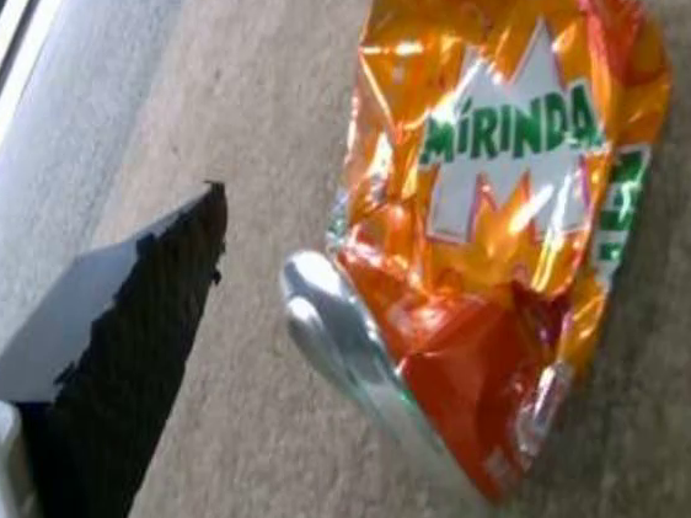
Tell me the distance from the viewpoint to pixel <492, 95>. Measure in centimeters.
About 13.5 cm.
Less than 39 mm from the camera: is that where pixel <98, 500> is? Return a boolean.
False
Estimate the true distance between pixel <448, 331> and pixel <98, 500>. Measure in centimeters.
About 6.1 cm.
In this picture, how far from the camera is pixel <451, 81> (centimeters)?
About 14.4 cm.
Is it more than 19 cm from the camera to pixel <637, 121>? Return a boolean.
False
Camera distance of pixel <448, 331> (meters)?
About 0.113 m.
